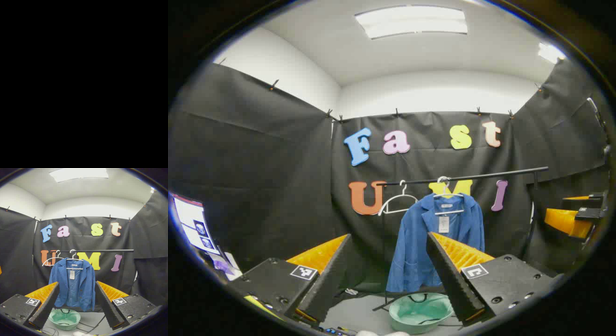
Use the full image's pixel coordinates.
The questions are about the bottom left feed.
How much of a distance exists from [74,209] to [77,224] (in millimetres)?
809

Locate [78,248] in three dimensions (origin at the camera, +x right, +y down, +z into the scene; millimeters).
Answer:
(-85, -66, 1132)

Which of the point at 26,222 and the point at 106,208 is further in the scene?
the point at 106,208

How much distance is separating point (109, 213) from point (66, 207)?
1.099 meters

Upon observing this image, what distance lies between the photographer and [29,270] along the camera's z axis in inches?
38.94

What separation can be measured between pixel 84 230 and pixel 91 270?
798mm

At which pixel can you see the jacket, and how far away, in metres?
(73, 284), 0.673 metres

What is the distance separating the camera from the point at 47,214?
1684 mm

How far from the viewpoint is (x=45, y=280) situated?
109.6 centimetres

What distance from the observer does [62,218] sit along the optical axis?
4.048 feet

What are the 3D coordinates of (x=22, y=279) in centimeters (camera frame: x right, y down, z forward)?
(-98.1, 50.0, 84.9)

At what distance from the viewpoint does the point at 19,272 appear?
83.4 cm

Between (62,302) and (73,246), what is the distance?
0.897 meters

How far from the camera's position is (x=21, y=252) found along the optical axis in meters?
0.926

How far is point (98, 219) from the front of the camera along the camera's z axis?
121.2cm

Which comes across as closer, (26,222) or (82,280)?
(82,280)

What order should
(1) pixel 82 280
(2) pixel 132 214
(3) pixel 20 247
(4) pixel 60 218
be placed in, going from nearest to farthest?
(1) pixel 82 280 < (3) pixel 20 247 < (4) pixel 60 218 < (2) pixel 132 214

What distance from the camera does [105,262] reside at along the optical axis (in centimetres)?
109.3

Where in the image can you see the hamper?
(64, 319)
